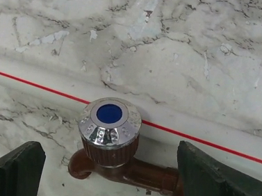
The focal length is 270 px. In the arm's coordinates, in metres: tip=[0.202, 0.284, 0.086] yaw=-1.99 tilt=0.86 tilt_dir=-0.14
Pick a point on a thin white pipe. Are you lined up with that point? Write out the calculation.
Thin white pipe: at (228, 139)
Spot straight below the gripper: (112, 147)
Gap right in the image ≈ 0.065 m
Gap up in the image ≈ -0.001 m
Image right, in the arm's axes = (cos(yaw), sin(yaw)) = (cos(-1.99), sin(-1.99)) = (-0.407, -0.913)
Image up, in the arm's axes = (-sin(yaw), cos(yaw)) = (0.913, -0.407)
Move = gap right × image right + gap up × image up = 0.065 × (-0.407, -0.913) + (-0.001) × (0.913, -0.407) = (-0.027, -0.059) m
Goal = tip + move = (0.202, 0.284) + (-0.027, -0.059) = (0.175, 0.225) m
Distance to move = √((-0.027)² + (-0.059)²) = 0.065 m
Lined up (within 0.02 m)? 0.065 ≥ 0.02, so no
